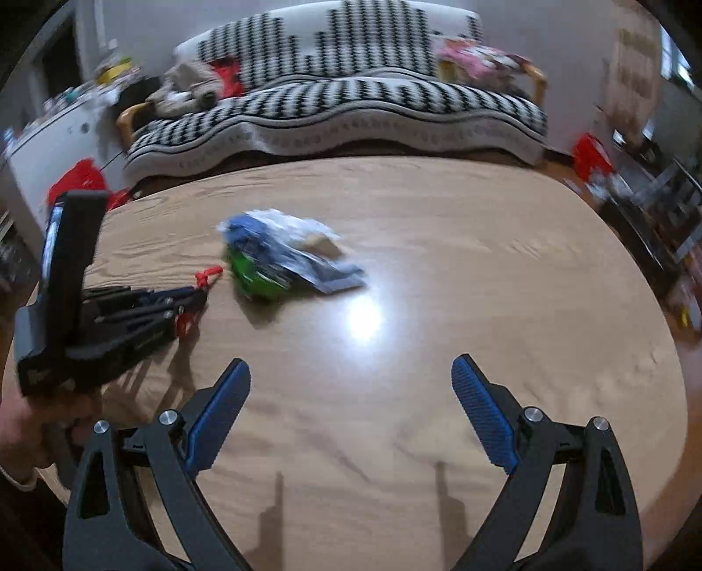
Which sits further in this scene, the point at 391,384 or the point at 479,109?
the point at 479,109

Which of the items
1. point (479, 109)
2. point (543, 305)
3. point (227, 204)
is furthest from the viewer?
point (479, 109)

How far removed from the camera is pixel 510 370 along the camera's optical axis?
0.166 metres

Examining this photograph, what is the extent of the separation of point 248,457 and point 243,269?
141mm

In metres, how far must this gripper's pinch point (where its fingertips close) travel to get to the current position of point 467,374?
0.055

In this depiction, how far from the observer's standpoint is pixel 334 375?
0.177 m

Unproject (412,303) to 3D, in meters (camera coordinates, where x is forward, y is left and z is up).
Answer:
(0.210, -0.047, -0.012)

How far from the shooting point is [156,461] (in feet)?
0.153

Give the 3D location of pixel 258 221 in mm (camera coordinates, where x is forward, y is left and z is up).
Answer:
(214, 80, 57)

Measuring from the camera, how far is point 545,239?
0.824 feet

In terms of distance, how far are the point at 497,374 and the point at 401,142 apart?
2.464 feet

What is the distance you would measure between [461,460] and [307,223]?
0.222 metres

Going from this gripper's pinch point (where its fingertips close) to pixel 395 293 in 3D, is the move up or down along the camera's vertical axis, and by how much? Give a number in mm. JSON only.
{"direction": "up", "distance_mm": 32}

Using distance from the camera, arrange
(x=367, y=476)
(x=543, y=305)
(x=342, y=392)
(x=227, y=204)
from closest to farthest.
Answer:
1. (x=367, y=476)
2. (x=342, y=392)
3. (x=543, y=305)
4. (x=227, y=204)

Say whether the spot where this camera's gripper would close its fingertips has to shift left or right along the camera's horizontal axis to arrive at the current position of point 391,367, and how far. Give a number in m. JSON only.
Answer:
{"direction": "right", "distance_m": 0.025}

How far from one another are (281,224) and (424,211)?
0.159m

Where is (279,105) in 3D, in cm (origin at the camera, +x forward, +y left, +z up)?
(66.1, 22.3, 55.8)

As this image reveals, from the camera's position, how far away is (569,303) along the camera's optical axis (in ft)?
0.641

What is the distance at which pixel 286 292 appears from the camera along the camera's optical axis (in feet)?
0.736

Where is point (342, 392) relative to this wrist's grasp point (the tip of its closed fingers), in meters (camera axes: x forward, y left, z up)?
(0.040, 0.008, -0.032)

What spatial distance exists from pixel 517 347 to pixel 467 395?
0.380ft

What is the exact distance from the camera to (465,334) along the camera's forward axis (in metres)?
0.189

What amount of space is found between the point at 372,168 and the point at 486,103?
2.074 feet

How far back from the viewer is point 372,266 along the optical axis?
23.7cm

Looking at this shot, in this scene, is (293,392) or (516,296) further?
(516,296)

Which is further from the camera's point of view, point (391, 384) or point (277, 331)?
point (277, 331)

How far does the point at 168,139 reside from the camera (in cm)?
66.8
